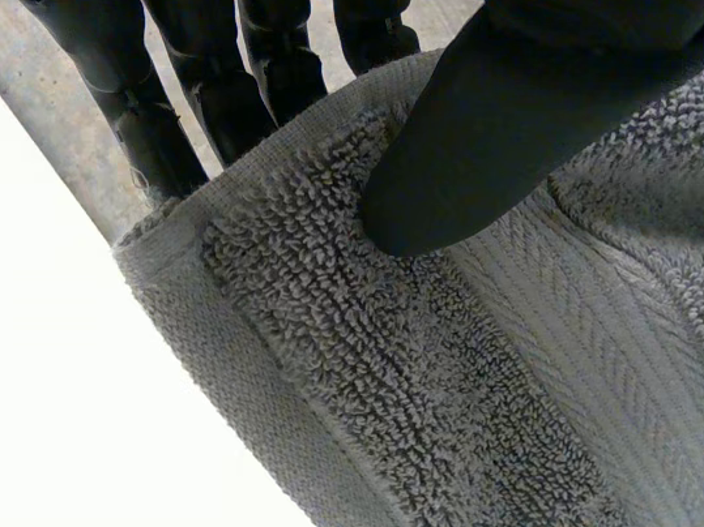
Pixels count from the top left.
(1) Need depth of point <1, 268> from the camera. Tell me briefly.
Solution: Point <1, 268> sits 0.616 meters from the camera.
(2) Is point <16, 253> out past 1 meter from the camera? Write 1 for yes and 0 for no.
Solution: 0
(3) Distance of point <90, 209> from camera < 0.5 meters? Write 1 for yes and 0 for no.
Solution: 0
(4) Depth of point <106, 285> from the viewer? Tell me briefly.
Solution: The distance from the camera to point <106, 285> is 0.671 meters.
(5) How far off is point <102, 232> from whoever took this picture? Tell me briefly.
Solution: By my estimate, point <102, 232> is 0.704 meters from the camera.
